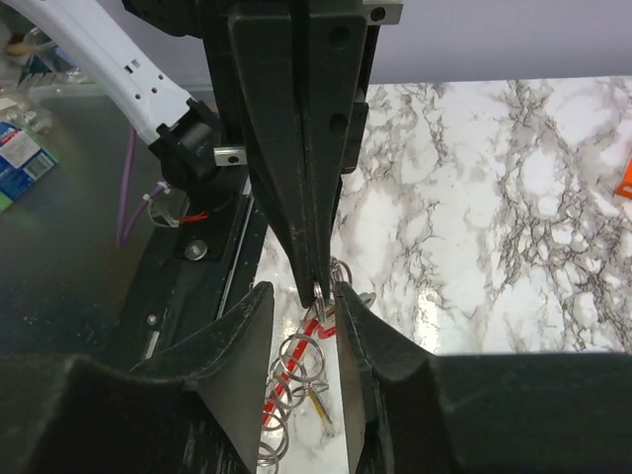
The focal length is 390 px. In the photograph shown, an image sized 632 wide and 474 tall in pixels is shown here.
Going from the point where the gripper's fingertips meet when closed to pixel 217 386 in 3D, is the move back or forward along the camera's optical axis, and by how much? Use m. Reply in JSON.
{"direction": "back", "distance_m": 0.084}

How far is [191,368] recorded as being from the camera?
0.07 m

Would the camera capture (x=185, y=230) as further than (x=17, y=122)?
No

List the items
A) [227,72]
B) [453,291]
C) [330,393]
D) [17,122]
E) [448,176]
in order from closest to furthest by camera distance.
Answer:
[227,72], [330,393], [453,291], [448,176], [17,122]

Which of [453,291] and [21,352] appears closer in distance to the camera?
[453,291]

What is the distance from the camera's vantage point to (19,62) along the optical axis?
85.31 inches

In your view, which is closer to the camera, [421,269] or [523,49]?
[421,269]

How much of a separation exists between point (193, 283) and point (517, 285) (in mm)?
383

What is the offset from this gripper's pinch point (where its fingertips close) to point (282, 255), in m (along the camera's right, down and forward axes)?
(-0.039, 0.001, 0.344)

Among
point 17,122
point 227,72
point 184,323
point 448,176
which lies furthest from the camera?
point 17,122

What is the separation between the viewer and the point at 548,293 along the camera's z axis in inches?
16.34

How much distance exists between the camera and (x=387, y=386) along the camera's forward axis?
0.04 meters

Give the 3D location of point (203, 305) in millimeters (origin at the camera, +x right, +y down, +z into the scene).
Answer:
(-139, 81, 470)

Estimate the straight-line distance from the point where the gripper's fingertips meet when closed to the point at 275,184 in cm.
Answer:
4.6

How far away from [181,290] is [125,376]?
1.542ft

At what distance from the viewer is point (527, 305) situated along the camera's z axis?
1.349ft

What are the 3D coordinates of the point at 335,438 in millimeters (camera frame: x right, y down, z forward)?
(16, 192, 370)

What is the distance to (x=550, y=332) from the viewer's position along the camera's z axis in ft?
1.29

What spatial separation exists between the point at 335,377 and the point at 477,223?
252 mm

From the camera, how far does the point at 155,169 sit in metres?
0.61

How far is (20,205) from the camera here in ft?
2.01

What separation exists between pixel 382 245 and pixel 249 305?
0.38 metres

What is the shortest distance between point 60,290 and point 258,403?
1.706 ft

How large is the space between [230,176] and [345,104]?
397 mm

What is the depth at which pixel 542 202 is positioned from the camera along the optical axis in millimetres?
477

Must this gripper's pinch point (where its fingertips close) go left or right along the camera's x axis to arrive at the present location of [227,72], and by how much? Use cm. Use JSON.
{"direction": "left", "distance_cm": 3.2}

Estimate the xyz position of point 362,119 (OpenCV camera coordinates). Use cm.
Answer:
(2.2, -5.9, 19.2)
